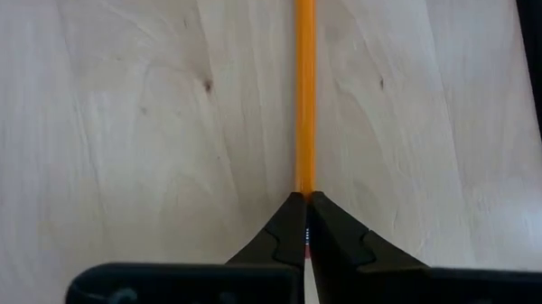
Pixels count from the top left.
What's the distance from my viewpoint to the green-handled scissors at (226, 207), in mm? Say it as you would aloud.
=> not in view
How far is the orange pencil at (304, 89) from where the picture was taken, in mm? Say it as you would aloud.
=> ninety-six millimetres
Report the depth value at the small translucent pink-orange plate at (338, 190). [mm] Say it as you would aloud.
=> not in this picture
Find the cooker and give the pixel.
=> not in the image
